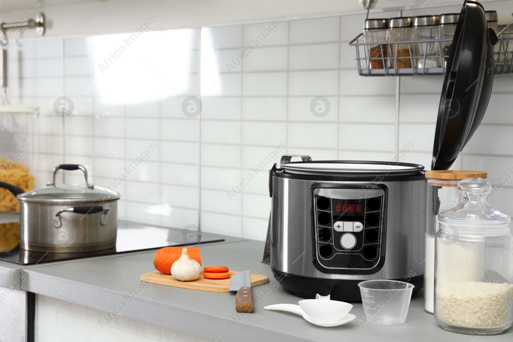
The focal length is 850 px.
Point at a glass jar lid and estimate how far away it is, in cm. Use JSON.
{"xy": [474, 207], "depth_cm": 140.1}
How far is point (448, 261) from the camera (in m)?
1.417
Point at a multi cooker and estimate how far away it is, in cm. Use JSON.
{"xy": [346, 224], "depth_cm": 150.8}
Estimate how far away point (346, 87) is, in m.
2.025
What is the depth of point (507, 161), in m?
1.774
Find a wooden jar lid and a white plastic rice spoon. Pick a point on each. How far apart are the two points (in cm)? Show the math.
Wooden jar lid: at (455, 174), depth ≈ 144.6 cm
White plastic rice spoon: at (319, 311), depth ≈ 142.1 cm
Offset across the image ≈ 32.8 cm
Depth offset = 144.6 - 142.1 = 2.5 cm
Straight-line distance = √(offset across the image² + depth offset²) = √(32.8² + 2.5²) = 32.9 cm
